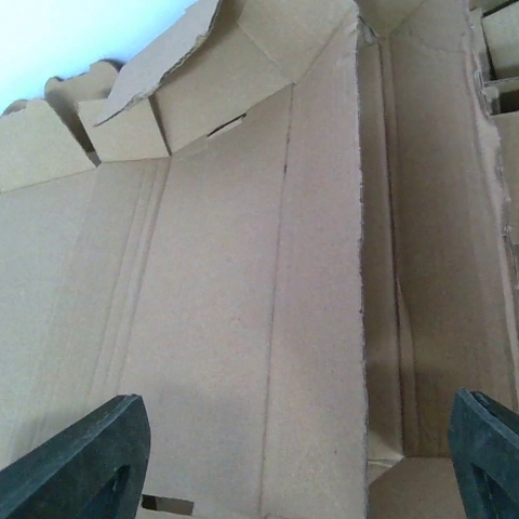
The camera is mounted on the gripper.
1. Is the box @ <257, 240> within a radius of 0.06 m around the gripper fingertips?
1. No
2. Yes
1.
